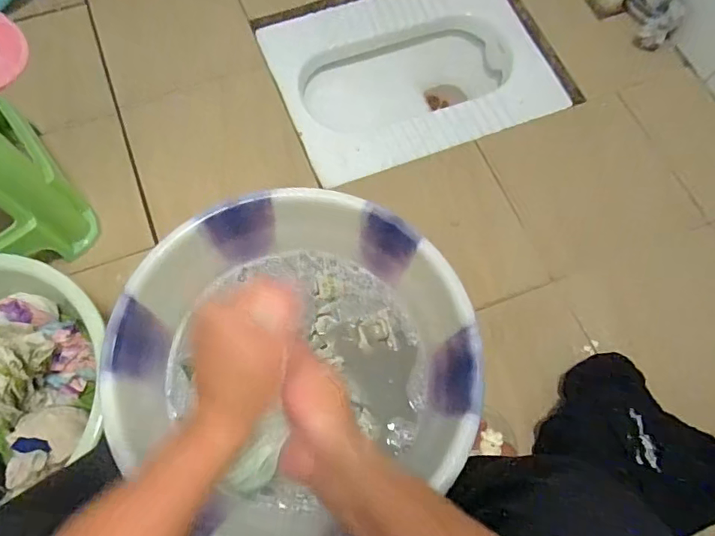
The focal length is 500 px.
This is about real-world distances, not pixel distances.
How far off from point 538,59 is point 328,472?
36.40 inches

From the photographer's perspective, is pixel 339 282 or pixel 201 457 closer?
pixel 201 457

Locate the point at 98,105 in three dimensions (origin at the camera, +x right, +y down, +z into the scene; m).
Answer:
(-0.469, -0.293, 0.879)

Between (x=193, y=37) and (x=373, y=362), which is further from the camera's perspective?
(x=193, y=37)

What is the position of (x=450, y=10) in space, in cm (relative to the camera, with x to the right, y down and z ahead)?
(17.6, -49.7, 101.5)

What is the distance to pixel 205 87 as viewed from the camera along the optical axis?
35.95 inches

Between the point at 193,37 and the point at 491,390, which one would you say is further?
the point at 193,37

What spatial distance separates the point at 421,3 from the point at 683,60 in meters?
0.48

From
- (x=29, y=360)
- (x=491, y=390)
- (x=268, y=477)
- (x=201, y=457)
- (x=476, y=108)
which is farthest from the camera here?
(x=476, y=108)

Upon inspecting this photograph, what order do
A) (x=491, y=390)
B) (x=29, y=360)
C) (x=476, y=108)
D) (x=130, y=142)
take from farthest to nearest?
1. (x=476, y=108)
2. (x=130, y=142)
3. (x=491, y=390)
4. (x=29, y=360)

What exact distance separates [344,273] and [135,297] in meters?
0.30

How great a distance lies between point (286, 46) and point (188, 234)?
0.51 meters

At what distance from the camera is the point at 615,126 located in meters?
0.96

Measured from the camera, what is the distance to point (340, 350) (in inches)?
28.77

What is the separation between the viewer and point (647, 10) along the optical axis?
0.97m

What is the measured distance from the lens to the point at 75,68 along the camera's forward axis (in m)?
0.91

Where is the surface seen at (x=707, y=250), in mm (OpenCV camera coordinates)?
(565, -26, 867)

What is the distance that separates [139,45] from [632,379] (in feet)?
3.28

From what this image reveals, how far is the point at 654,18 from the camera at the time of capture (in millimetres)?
964

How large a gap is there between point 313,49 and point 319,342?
0.59 m

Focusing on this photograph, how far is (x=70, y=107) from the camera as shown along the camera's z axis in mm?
880

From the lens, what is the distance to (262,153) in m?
0.89

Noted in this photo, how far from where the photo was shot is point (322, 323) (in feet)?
2.43
